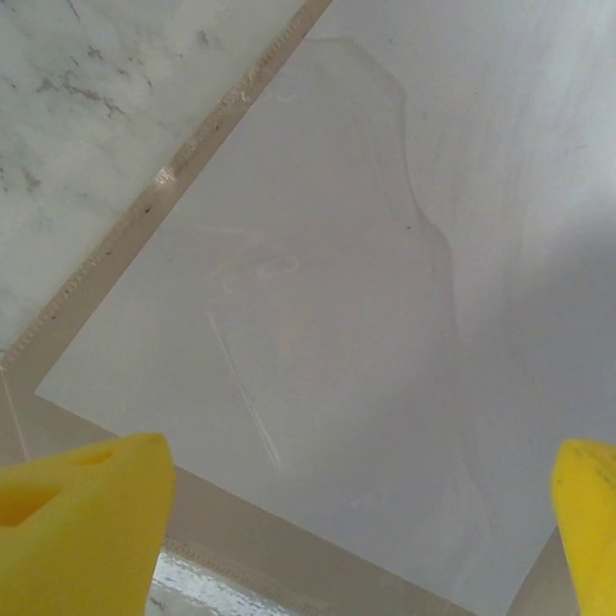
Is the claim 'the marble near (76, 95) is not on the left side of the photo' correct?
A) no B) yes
A

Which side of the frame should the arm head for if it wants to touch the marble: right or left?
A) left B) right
A

